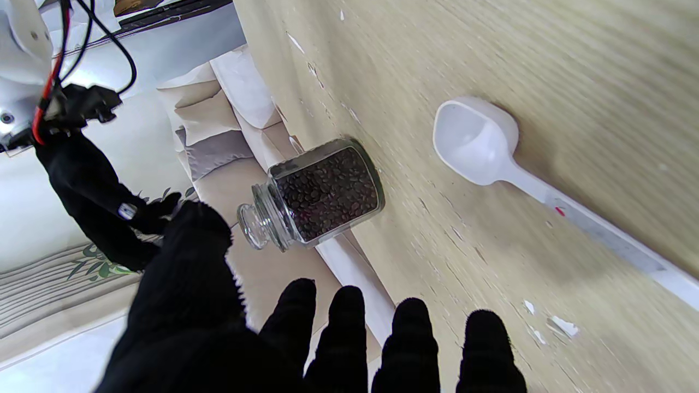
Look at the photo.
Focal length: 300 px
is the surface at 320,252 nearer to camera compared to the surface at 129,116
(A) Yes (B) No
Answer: (A) Yes
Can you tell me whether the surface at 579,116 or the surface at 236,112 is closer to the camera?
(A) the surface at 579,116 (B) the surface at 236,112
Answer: (A) the surface at 579,116
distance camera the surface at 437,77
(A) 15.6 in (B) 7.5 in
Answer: (B) 7.5 in
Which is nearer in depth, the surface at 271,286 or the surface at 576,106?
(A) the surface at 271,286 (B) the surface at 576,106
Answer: (B) the surface at 576,106
